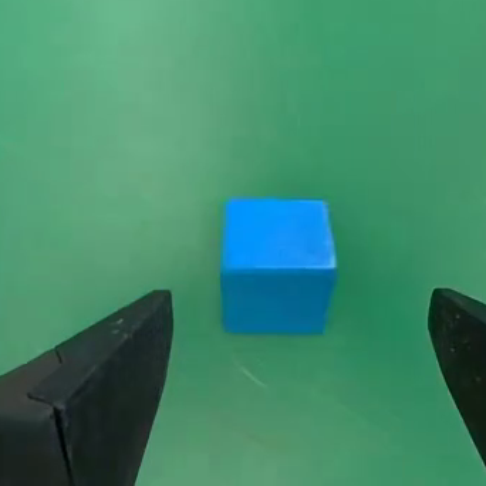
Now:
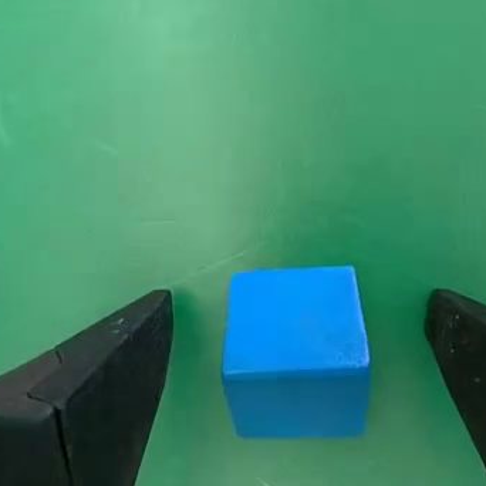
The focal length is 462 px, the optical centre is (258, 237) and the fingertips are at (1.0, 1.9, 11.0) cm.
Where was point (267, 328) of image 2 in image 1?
[255, 236]
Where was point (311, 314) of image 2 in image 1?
[287, 229]
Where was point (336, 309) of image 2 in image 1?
[310, 229]
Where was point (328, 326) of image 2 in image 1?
[304, 240]
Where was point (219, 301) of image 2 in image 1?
[213, 221]
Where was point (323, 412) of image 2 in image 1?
[294, 305]
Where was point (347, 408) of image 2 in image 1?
[316, 305]
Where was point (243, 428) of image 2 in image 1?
[232, 320]
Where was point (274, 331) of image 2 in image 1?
[260, 238]
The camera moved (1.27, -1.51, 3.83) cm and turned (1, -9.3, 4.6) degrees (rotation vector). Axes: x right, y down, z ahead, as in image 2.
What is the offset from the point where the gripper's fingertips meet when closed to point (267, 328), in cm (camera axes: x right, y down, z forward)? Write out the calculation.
Same point in image 1: (255, 236)
Lens distortion: small
Corrected for the turn = (255, 236) rotated by (-1, 9.3, -4.6) degrees = (331, 241)
Disparity in y = 241 − 328 = -87 px
Pixels from centre = 241 − 237 = 4 px
Depth = (focal length × move down − pixels from centre × move ahead) ÷ disparity = (462 × (-1.51) − 4 × 3.83) ÷ (-87) = (-697.62 − 15.32) ÷ (-87) = -712.94 ÷ (-87) = 8.2 cm
Right of the camera = (x − centre x) × depth ÷ focal length = (267 − 258) × 8.2 ÷ 462 = 0.2 cm
Down from the camera = (y − centre y) × depth ÷ focal length = (328 − 237) × 8.2 ÷ 462 = 1.6 cm
Offset = (right, down, depth) − fingertips = (0.2, 1.6, 8.2) − (1.0, 1.9, 11.0) = (-0.8, -0.3, -2.8) cm
Would closing now pinch that exact spot? maybe
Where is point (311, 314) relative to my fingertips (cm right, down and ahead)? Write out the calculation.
Same point in image 1: (287, 229)
Lens distortion: small
Corrected for the turn = (287, 229) rotated by (-1, 9.3, -4.6) degrees = (363, 232)
Disparity in y = 232 − 314 = -82 px
Pixels from centre = 232 − 237 = -5 px
Depth = (focal length × move down − pixels from centre × move ahead) ÷ disparity = (462 × (-1.51) − (-5) × 3.83) ÷ (-82) = (-697.62 − (-19.15)) ÷ (-82) = -678.47 ÷ (-82) = 8.3 cm
Right of the camera = (x − centre x) × depth ÷ focal length = (311 − 258) × 8.3 ÷ 462 = 1.0 cm
Down from the camera = (y − centre y) × depth ÷ focal length = (314 − 237) × 8.3 ÷ 462 = 1.4 cm
Offset = (right, down, depth) − fingertips = (1.0, 1.4, 8.3) − (1.0, 1.9, 11.0) = (0.0, -0.5, -2.7) cm
Would closing now pinch that exact spot? maybe
